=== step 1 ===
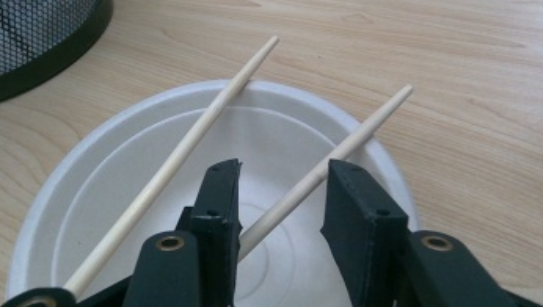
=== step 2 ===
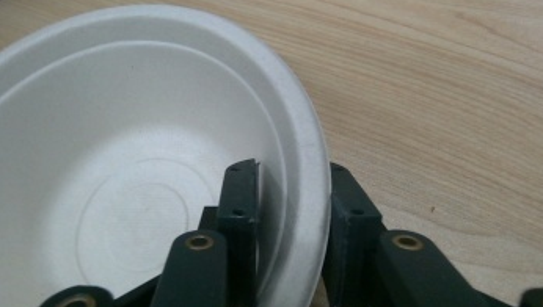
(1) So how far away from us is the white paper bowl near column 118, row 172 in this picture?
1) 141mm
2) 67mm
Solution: 1) 141mm
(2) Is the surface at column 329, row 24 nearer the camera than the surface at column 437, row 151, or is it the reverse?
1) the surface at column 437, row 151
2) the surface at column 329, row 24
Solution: 1) the surface at column 437, row 151
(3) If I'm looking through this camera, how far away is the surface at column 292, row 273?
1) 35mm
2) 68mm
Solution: 2) 68mm
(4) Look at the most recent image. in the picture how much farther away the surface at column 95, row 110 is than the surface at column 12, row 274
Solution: 22mm
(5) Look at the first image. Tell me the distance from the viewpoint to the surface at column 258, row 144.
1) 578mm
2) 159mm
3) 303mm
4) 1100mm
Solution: 2) 159mm
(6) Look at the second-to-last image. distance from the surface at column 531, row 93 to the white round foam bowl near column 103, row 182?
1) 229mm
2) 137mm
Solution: 1) 229mm
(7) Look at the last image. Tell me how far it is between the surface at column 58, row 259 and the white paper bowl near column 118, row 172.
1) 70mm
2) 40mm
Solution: 2) 40mm
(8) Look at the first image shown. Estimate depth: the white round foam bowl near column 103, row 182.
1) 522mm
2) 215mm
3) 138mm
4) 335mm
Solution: 3) 138mm
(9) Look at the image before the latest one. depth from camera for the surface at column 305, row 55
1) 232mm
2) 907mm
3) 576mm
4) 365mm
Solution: 1) 232mm
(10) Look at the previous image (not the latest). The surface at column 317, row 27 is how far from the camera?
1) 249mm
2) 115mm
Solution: 1) 249mm
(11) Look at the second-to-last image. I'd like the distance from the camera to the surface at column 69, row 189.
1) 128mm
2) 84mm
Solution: 1) 128mm
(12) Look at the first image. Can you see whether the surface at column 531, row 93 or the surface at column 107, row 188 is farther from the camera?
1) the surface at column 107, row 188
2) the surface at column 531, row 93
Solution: 2) the surface at column 531, row 93
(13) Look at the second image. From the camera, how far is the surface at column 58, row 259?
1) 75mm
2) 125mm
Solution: 2) 125mm
